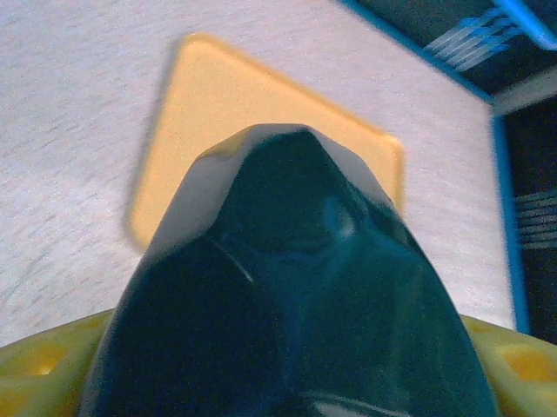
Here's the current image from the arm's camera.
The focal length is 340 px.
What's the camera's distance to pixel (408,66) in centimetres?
65.2
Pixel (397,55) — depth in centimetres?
63.9
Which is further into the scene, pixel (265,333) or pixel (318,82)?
pixel (318,82)
